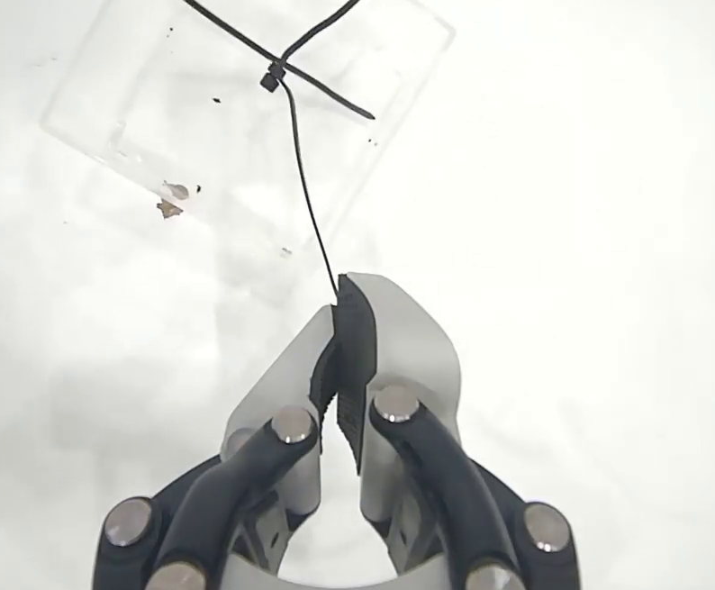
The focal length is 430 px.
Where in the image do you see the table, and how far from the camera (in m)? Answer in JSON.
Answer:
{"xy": [645, 165], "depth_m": 0.200}

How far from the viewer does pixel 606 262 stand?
20.7 cm

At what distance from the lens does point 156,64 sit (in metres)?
0.163

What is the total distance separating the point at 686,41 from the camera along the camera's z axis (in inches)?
7.50

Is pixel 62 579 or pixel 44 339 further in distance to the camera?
pixel 62 579

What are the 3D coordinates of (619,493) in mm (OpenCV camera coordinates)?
(139, 106, 232)

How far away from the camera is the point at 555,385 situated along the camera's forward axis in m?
0.215

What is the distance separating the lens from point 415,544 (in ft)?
0.256

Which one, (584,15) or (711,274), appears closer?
(584,15)

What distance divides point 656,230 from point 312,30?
0.603 feet

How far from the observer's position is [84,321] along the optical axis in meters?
0.179

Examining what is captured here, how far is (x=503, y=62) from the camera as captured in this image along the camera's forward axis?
182mm

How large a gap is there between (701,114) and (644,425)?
0.158 metres

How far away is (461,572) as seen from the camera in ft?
0.200

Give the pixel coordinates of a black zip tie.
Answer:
(302,165)

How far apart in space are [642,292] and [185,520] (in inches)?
8.76

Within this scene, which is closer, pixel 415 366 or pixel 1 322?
pixel 415 366

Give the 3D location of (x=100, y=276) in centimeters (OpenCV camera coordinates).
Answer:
(-10.6, -0.7, 17.6)

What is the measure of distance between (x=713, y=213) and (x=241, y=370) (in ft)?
0.788
